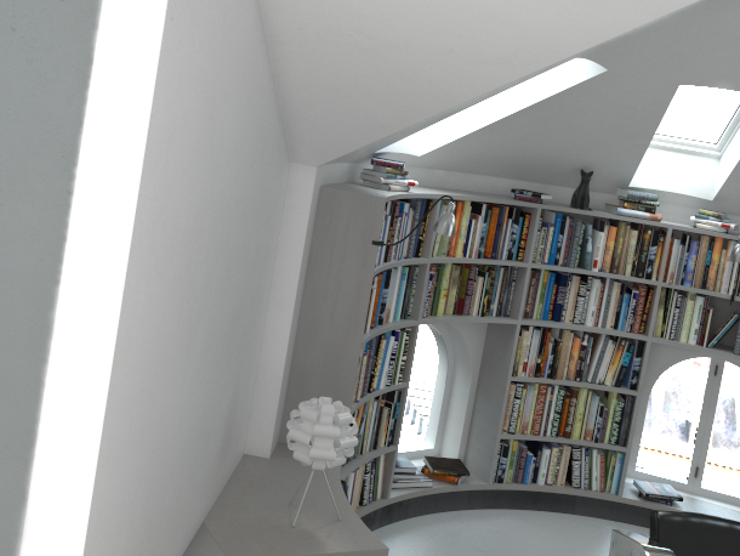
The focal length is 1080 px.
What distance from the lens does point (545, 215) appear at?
7232 millimetres

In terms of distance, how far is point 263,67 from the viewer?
13.2 feet

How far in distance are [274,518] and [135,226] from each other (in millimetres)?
2364

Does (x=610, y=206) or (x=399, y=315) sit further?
(x=610, y=206)

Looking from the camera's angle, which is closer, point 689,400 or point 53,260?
point 53,260

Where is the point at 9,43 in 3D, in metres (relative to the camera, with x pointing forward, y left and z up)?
(2.62, 0.89, 0.58)

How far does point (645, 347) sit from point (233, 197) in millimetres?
4180

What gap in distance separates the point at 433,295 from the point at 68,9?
171 inches

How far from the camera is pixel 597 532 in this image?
23.7 ft

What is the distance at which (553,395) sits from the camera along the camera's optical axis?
733cm

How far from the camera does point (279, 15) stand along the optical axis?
12.3 ft

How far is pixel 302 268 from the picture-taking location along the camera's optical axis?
17.8ft

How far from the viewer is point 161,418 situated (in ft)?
11.2

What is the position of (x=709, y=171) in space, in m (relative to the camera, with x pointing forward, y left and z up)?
(7.27, -2.31, 0.72)

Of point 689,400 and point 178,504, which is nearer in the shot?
point 178,504

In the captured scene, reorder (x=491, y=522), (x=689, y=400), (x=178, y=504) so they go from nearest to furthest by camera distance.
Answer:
(x=178, y=504), (x=491, y=522), (x=689, y=400)

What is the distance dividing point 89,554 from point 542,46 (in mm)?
2145

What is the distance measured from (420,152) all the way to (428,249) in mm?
596

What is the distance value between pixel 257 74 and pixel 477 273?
3358 millimetres

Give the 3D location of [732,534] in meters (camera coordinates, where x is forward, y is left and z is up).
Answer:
(5.61, -1.84, -1.30)

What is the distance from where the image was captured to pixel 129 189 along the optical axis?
8.71 feet

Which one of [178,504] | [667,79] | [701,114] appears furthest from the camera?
[701,114]

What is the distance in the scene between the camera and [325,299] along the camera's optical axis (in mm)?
5599
